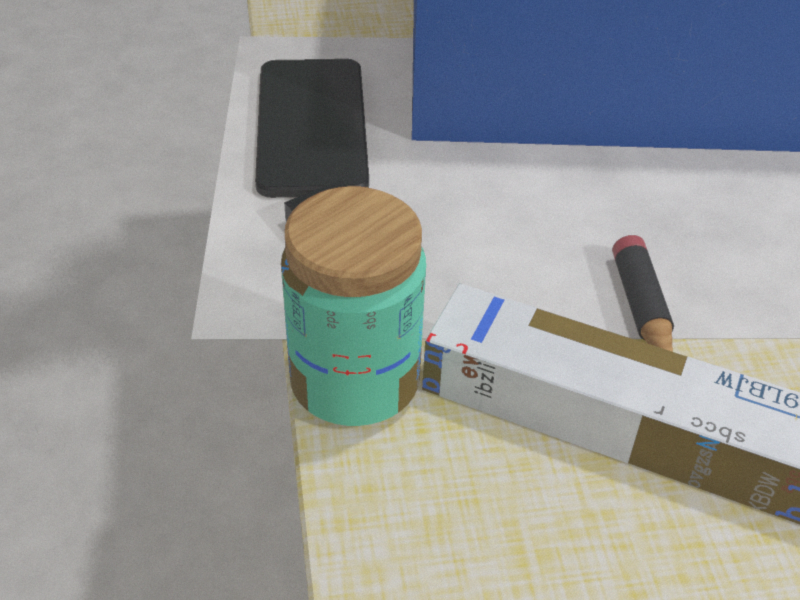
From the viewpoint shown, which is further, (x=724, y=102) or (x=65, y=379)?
(x=65, y=379)

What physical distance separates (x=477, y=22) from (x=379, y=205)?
0.197 meters

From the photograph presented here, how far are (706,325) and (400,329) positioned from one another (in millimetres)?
191

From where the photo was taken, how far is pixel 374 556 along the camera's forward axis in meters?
0.453

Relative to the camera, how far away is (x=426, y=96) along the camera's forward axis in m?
0.642

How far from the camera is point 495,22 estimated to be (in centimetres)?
60.5

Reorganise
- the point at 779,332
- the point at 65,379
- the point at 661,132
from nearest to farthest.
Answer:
the point at 779,332, the point at 661,132, the point at 65,379

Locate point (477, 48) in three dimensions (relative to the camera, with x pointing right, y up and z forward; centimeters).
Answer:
(4.6, 15.0, 61.8)

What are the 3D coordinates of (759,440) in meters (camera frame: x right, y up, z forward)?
(0.158, -0.062, 0.454)

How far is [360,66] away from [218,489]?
0.650 metres

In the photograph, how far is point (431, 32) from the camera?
2.003 ft

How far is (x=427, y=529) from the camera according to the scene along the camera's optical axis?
0.463 m

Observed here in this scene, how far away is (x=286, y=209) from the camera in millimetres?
597

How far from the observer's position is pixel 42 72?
1.808 m

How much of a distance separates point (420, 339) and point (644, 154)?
254 mm

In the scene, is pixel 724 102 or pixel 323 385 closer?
pixel 323 385

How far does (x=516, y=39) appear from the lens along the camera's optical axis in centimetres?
61.3

